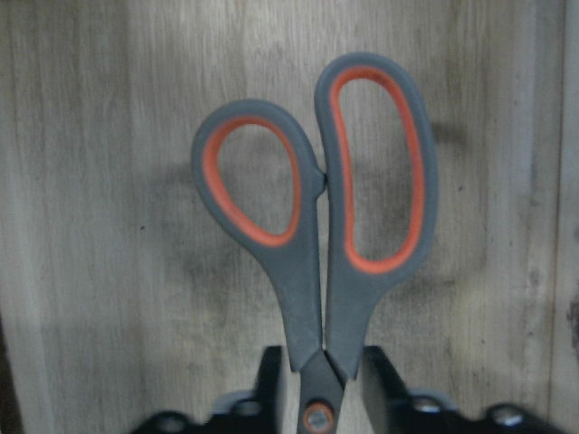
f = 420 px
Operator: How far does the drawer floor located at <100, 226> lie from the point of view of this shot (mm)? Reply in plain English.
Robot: Approximately 191 mm.
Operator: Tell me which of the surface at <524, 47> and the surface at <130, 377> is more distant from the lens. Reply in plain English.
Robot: That's the surface at <130, 377>.
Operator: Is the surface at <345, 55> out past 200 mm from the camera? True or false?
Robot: False
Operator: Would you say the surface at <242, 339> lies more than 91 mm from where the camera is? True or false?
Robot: True
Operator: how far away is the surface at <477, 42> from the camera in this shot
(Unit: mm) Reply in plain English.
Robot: It's roughly 169 mm from the lens.
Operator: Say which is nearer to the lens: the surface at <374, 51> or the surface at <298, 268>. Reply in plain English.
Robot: Going with the surface at <298, 268>.
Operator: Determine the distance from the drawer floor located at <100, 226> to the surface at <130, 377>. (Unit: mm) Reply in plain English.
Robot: I'd say 75 mm.
